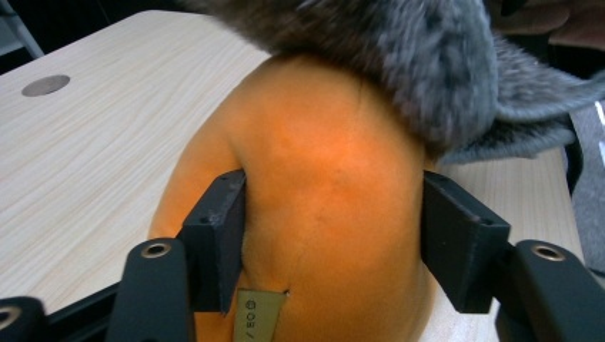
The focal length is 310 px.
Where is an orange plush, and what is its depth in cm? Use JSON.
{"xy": [314, 258], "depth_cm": 7.4}
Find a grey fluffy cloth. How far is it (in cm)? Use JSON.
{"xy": [481, 101], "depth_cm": 9.2}
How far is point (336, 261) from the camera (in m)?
0.073
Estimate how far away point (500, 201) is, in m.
0.207
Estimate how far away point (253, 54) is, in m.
0.383
